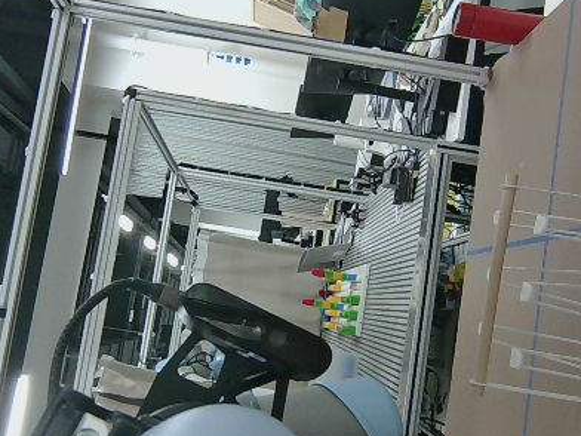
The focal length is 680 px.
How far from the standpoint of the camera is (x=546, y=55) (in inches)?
46.71

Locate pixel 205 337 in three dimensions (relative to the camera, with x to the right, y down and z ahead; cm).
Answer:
(-4.6, 6.4, 36.7)

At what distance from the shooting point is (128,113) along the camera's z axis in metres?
2.215

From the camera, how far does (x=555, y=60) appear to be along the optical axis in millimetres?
1137

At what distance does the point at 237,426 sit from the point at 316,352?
21.6 cm

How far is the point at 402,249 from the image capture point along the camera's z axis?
2258 mm

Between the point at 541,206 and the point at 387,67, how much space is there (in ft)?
1.740

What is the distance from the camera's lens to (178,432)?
155 mm

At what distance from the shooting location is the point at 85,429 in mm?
315

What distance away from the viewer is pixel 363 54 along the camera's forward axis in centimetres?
149.0

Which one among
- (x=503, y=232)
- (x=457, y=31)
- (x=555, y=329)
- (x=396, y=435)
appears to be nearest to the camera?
(x=396, y=435)

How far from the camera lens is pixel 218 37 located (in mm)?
1521

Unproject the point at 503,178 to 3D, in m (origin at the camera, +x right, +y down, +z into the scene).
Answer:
(0.406, -0.075, 1.305)

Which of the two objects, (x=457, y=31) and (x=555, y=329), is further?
(x=457, y=31)

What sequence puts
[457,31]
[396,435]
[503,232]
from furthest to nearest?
1. [457,31]
2. [503,232]
3. [396,435]

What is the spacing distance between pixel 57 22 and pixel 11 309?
0.604 metres

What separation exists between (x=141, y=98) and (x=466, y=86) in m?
1.032

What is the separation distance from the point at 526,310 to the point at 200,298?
33.72 inches

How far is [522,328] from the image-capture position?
1101 millimetres

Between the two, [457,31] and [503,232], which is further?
[457,31]

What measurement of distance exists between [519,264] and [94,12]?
102.1 centimetres

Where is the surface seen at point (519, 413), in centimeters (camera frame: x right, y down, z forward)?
(35.6, 30.3, 105.0)
